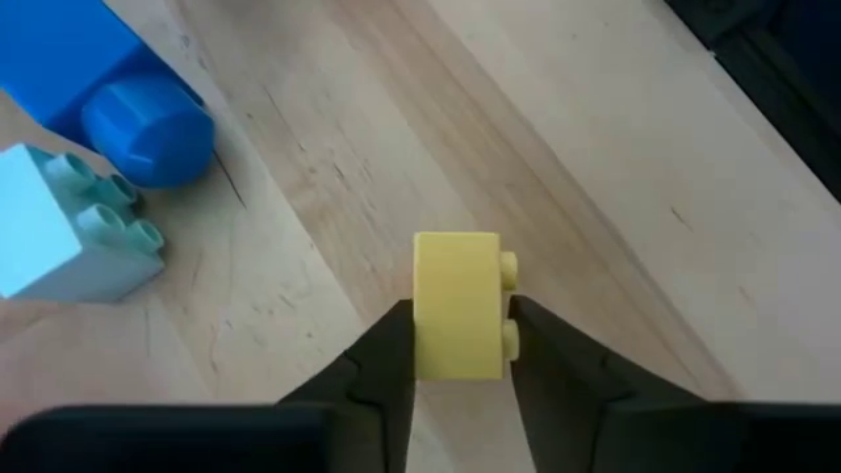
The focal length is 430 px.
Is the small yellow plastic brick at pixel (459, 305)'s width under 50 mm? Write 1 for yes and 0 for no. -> 1
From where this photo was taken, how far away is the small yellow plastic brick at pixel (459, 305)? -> 9.2 cm
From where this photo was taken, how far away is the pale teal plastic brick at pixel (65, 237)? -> 9.3 cm
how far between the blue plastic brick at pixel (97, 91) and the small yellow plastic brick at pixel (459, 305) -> 10.1 cm
